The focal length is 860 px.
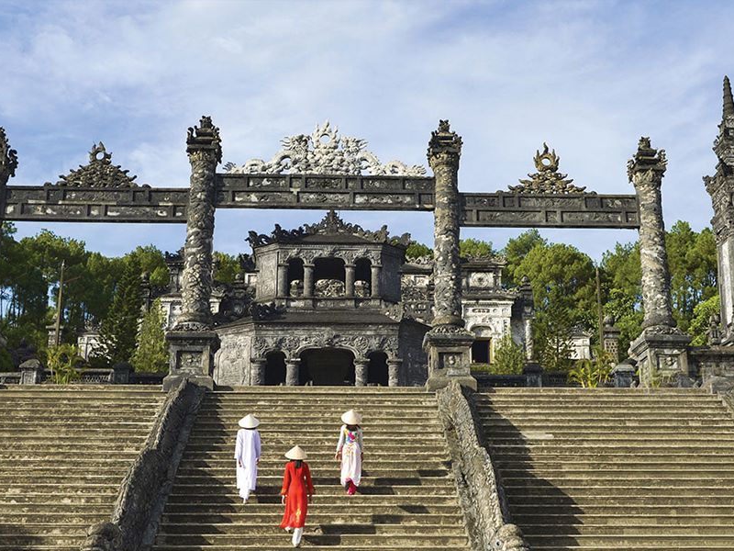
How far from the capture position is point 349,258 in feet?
123

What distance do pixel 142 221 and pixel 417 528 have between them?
11.6m

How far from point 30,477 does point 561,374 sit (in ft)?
55.0

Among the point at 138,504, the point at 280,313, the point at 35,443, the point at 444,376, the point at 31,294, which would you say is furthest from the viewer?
the point at 31,294

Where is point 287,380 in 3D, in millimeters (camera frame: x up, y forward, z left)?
(-3866, 31680, 2925)

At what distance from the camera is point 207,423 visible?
1467 cm

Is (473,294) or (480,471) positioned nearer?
(480,471)

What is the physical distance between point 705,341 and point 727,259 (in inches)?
760

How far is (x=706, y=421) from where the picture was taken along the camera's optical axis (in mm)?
15262

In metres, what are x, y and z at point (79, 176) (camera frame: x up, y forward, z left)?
(2.35, 20.27, 6.85)

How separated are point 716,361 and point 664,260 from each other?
3348 mm

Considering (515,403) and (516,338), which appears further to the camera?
(516,338)

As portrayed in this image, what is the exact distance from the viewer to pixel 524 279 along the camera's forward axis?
1873 inches

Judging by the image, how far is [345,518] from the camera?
11.6 metres

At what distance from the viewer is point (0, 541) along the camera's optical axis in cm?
1077

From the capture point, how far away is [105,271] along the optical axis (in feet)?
193

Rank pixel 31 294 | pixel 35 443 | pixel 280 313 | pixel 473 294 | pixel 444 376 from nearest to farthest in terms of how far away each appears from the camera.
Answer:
pixel 35 443
pixel 444 376
pixel 280 313
pixel 473 294
pixel 31 294

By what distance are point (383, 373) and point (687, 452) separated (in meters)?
21.6

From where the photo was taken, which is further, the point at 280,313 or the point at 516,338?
the point at 516,338

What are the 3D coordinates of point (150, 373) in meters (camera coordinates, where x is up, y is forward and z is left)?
(-2.70, 23.61, 5.99)

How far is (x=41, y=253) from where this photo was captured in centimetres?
5690

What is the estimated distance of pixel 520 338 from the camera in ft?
150

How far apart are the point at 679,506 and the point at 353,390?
20.5 ft
